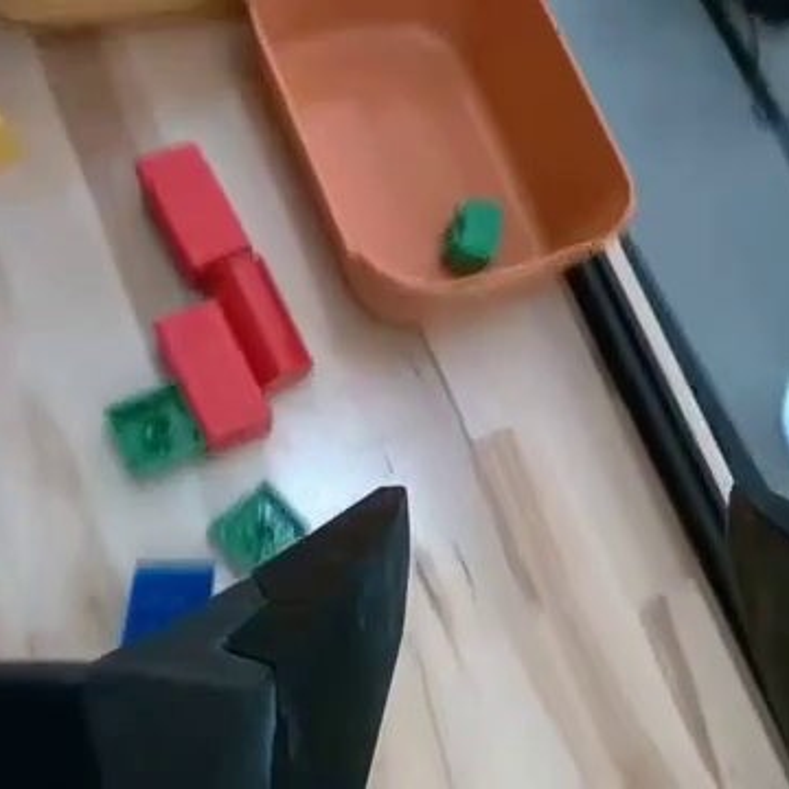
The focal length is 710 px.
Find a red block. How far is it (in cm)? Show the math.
Pixel: (202, 353)
Edge pixels: (180, 311), (244, 441)
Size in pixels = √((244 - 180)² + (441 - 311)²) = 145 px
Real size ≈ 6.4 cm
Depth = focal length × real size / size in pixels = 710 × 6.4 / 145 = 31.3 cm
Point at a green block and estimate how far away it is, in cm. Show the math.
Pixel: (158, 435)
Edge pixels: (141, 396), (170, 467)
Size in pixels = √((170 - 141)² + (467 - 396)²) = 77 px
Real size ≈ 3.4 cm
Depth = focal length × real size / size in pixels = 710 × 3.4 / 77 = 31.4 cm
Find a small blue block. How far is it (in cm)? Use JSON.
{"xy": [172, 584], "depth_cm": 29.8}
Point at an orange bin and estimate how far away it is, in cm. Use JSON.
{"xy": [439, 112], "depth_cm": 41.8}
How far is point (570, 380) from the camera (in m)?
0.405
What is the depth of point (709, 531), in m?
0.393
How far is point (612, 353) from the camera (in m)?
0.410
